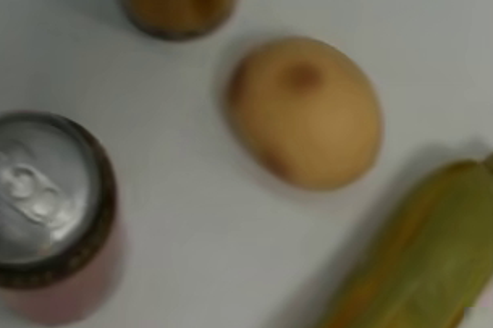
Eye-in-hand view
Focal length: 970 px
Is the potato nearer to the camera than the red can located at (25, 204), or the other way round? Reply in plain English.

The red can sits closer.

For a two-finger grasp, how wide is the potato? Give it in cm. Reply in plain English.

7.2 cm or so.

